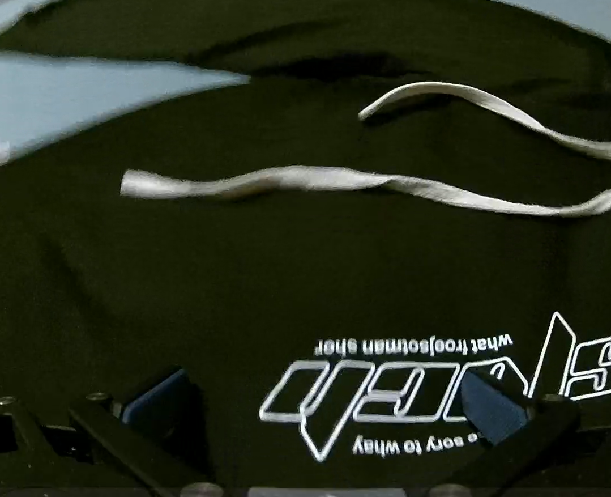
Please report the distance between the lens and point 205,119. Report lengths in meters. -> 0.248 meters.
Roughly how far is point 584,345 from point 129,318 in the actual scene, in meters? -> 0.195 meters.
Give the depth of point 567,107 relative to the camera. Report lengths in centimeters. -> 22.4 centimeters.
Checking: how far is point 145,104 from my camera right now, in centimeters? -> 26.5 centimeters.
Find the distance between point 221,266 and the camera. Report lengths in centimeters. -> 18.5 centimeters.
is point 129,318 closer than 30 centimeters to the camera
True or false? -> True.
